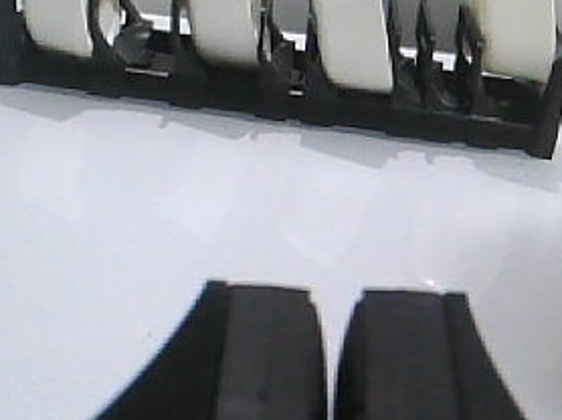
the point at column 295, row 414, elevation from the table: 8.1in
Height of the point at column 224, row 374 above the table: 8.1in
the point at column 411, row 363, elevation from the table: 8.1in
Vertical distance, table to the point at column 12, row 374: 0.0in
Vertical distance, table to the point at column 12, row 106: 0.0in
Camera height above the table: 10.3in
